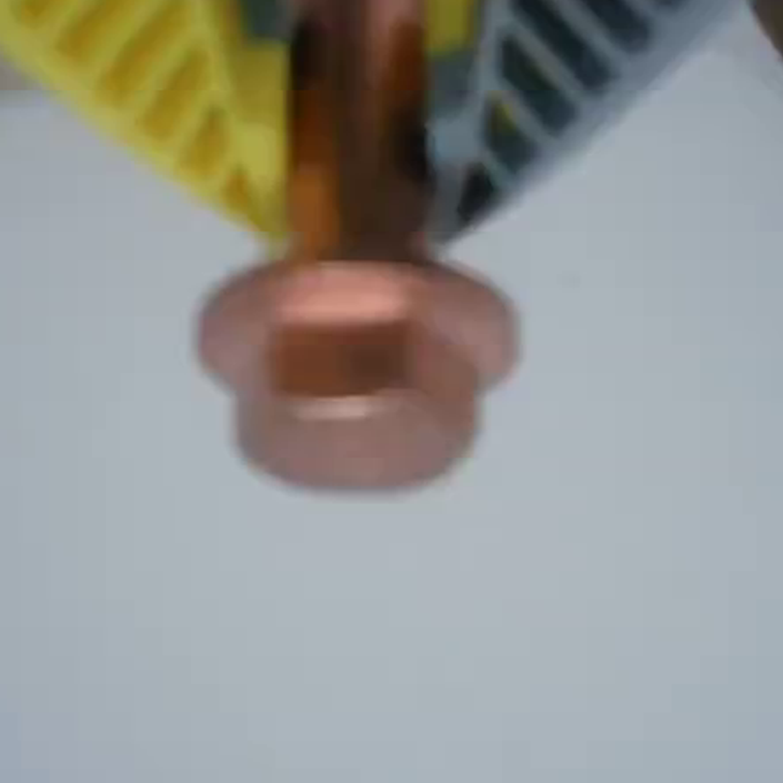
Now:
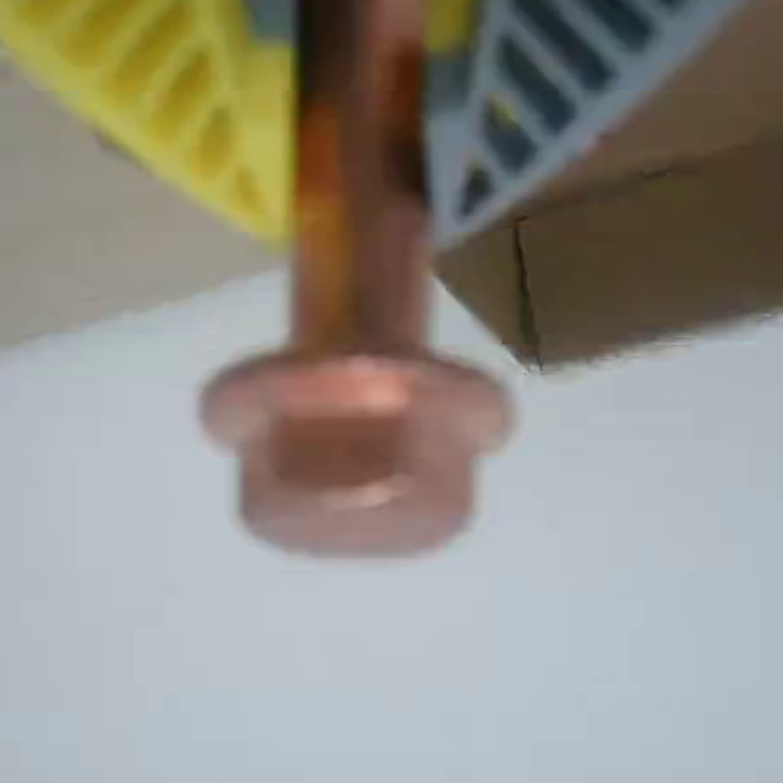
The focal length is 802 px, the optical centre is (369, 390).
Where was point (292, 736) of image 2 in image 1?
out of view
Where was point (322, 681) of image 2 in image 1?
out of view
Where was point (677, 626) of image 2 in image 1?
out of view
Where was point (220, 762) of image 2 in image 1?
out of view
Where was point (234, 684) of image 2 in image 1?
out of view
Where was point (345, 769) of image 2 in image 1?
out of view
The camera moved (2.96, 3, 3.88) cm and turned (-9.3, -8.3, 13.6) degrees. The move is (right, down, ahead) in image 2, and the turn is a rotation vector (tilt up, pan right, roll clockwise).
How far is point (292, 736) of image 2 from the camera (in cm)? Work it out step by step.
Same point in image 1: out of view, so can't triangulate
Depth by eye ≈ 40.9 cm
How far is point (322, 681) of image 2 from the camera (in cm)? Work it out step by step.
Same point in image 1: out of view, so can't triangulate
Depth by eye ≈ 40.4 cm
